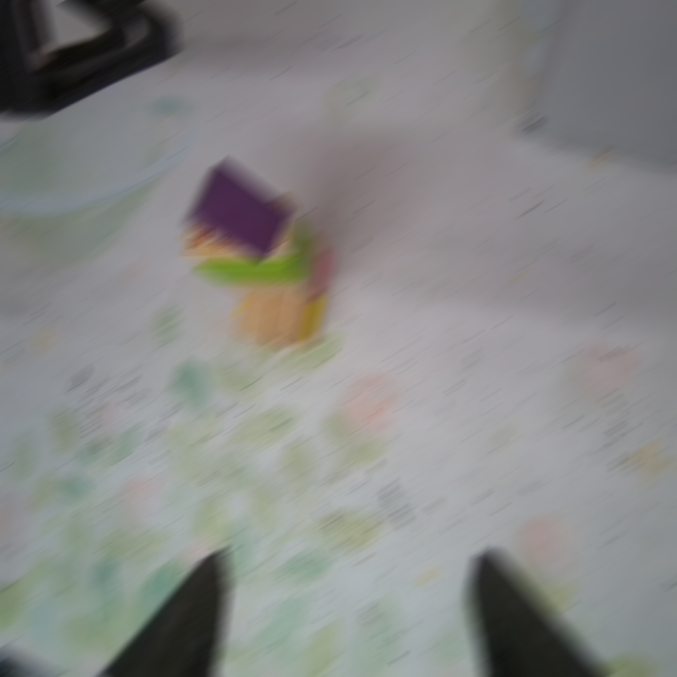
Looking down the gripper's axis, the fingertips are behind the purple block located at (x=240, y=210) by 14.4 cm.
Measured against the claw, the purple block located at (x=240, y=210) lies left.
